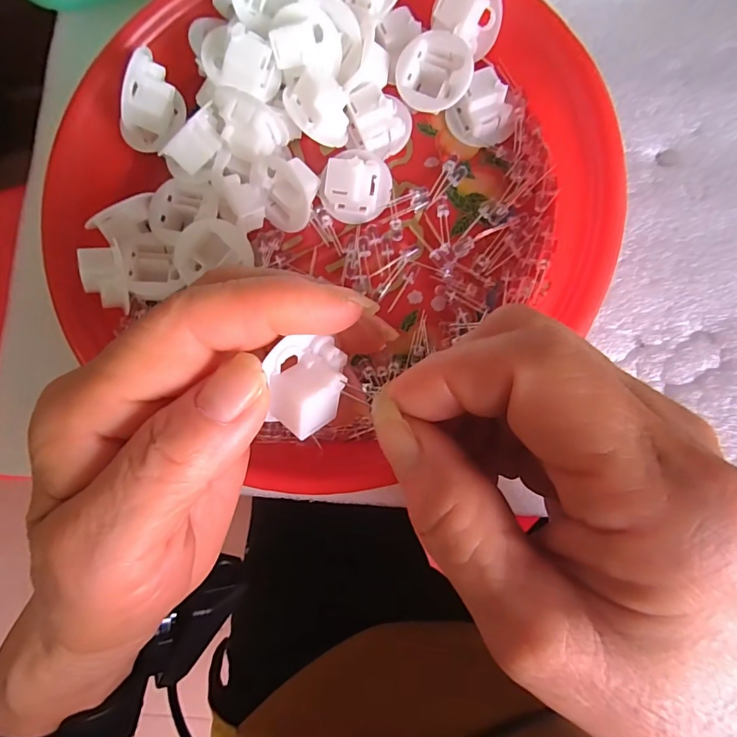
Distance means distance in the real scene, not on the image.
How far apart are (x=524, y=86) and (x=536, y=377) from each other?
0.175m

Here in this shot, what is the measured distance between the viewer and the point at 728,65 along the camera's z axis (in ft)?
0.659

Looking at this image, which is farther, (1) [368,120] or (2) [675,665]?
(1) [368,120]

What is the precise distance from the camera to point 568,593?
9.4 centimetres

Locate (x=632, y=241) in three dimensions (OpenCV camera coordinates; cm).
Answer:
(11.4, -5.5, 19.5)

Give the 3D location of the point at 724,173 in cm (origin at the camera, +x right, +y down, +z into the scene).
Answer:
(15.4, -8.4, 19.4)

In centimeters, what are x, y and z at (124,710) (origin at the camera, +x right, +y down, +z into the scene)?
(-9.6, 13.5, 17.7)

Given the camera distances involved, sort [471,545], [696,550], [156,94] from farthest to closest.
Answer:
[156,94] > [471,545] > [696,550]

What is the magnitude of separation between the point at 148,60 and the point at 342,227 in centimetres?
10.5

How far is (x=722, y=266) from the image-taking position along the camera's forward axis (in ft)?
0.620

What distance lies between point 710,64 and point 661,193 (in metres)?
0.065

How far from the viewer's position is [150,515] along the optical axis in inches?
4.04

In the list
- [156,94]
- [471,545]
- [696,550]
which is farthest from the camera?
[156,94]

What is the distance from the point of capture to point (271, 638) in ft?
1.342

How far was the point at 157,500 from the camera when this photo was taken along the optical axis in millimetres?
102

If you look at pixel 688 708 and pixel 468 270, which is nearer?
pixel 688 708

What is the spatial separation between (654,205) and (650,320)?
5.1 centimetres

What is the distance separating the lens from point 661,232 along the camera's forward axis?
19.4 cm

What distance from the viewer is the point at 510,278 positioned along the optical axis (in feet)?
0.635

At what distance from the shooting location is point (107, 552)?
100 millimetres

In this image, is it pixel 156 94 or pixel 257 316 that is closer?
pixel 257 316

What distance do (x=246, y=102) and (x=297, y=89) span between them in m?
0.026

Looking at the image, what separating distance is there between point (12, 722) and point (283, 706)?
19.5 cm
